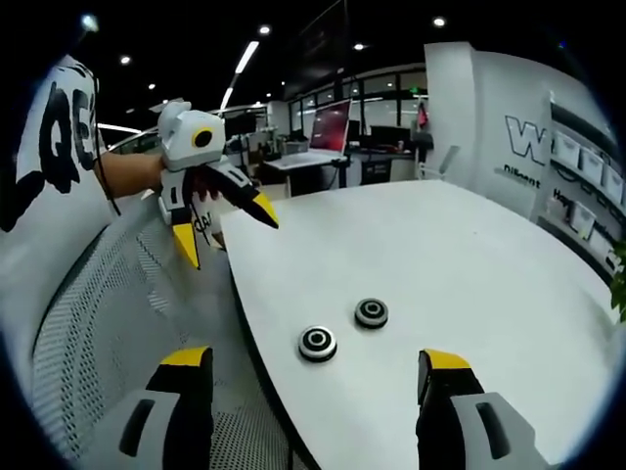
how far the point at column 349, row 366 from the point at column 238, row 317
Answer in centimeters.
16.5 centimeters
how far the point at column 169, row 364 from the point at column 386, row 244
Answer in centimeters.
38.8 centimeters
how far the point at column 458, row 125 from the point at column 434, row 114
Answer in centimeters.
34.6 centimeters
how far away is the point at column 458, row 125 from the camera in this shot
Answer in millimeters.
1333 millimeters
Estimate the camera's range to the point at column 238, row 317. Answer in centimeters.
26.7 centimeters
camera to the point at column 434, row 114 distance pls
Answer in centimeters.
155.1 centimeters
